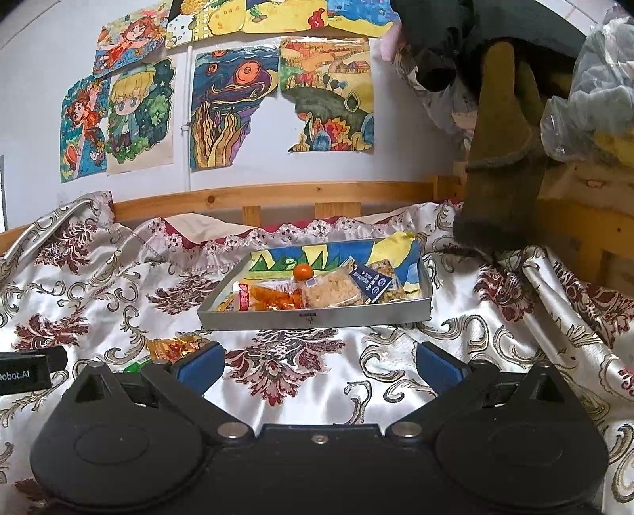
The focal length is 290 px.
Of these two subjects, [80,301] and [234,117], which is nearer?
[80,301]

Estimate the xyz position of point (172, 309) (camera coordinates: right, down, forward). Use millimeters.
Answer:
(-269, 65, 490)

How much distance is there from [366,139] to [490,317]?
62.1cm

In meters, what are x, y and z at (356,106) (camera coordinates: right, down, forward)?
(0.101, -0.467, 0.730)

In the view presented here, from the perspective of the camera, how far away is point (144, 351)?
36.7 centimetres

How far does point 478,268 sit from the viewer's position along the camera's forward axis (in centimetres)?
42.9

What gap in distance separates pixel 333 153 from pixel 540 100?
1.834 ft

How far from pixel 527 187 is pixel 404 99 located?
53.1 centimetres

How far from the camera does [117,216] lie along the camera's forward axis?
2.332ft

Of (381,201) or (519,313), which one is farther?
(381,201)

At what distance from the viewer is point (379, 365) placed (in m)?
0.317

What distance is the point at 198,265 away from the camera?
0.685 meters

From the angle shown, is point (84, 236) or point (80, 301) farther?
point (84, 236)

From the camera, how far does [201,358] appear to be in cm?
10.6

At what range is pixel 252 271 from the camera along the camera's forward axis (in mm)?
625

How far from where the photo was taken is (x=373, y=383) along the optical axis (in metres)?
0.282

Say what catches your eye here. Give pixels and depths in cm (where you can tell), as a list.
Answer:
- small green wrapped sweet (136,364)
- yellow-orange snack packet (172,347): 37.0 cm
- grey metal tray (317,318): 39.8 cm
- brown hanging garment (503,158): 33.4 cm
- small orange fruit (302,271): 48.5 cm
- plastic bag (594,82)

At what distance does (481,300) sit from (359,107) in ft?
2.087
